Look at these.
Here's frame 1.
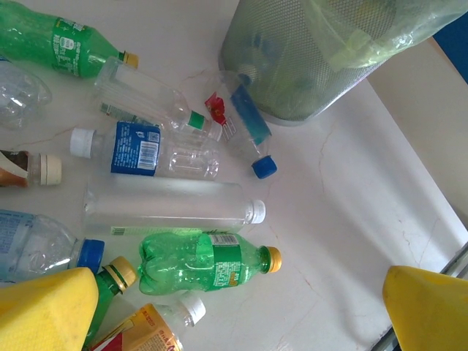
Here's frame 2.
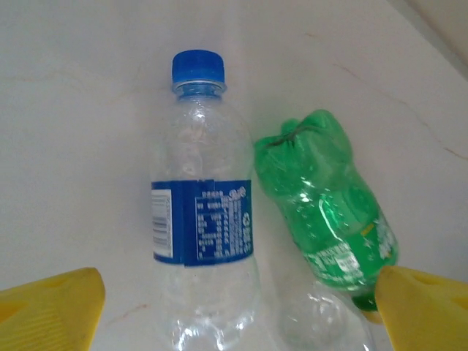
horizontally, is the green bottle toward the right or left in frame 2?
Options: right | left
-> right
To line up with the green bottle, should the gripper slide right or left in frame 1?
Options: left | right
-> left
